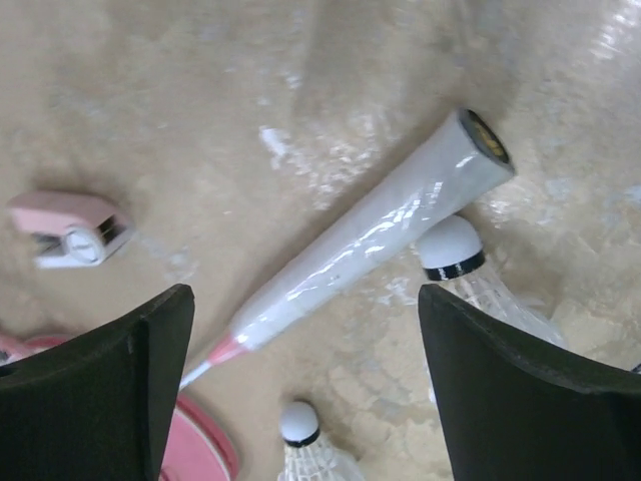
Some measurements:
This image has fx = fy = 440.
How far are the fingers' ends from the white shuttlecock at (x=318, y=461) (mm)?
196
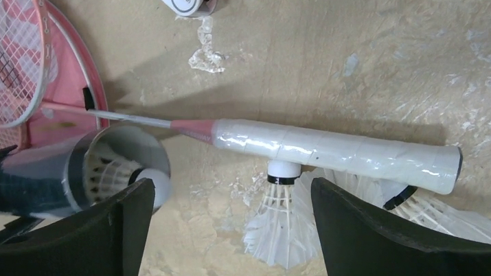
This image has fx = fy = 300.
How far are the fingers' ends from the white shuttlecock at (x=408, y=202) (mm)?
129
